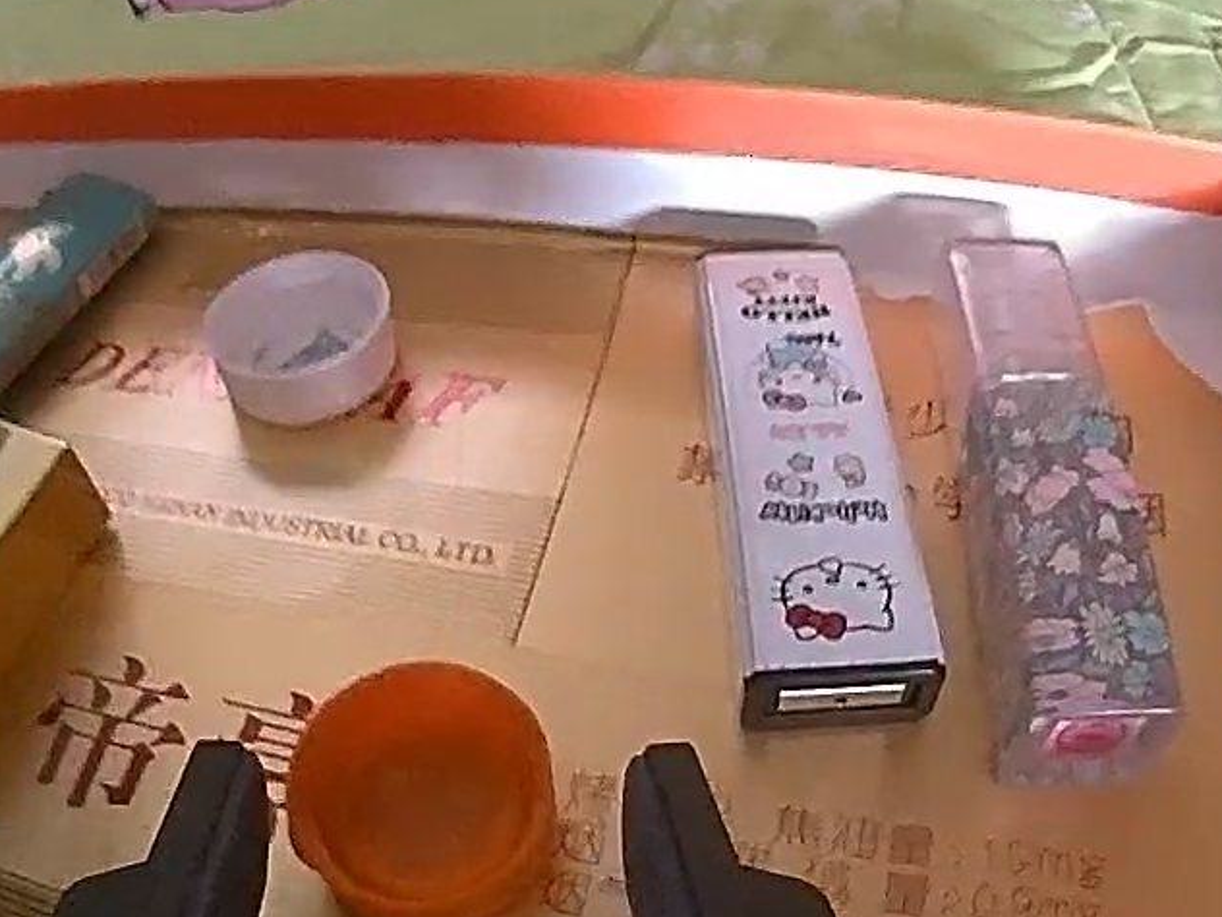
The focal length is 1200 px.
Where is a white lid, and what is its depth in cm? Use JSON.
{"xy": [298, 333], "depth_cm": 19.1}
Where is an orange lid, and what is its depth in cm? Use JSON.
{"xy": [416, 796], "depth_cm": 13.8}
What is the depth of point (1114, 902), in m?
0.119
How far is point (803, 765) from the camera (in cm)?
13.8
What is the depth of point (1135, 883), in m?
0.119
